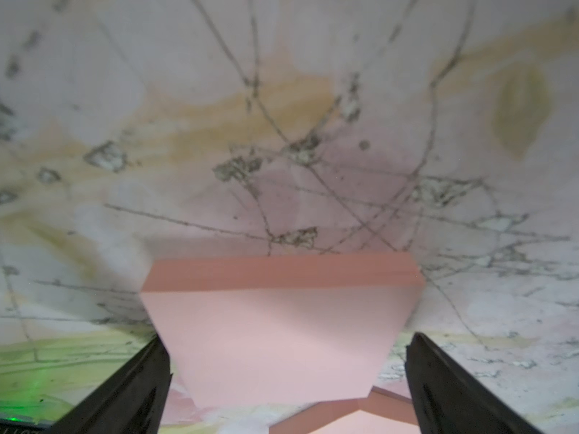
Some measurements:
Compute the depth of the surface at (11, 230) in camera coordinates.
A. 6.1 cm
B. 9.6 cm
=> A
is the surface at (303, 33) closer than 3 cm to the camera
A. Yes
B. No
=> B
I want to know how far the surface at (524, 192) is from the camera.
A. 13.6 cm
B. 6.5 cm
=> B
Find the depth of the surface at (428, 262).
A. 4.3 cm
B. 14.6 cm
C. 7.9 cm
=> C
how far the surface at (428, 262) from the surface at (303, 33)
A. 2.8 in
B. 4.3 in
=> A
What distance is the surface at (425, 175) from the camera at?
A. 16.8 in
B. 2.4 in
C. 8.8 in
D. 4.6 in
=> B
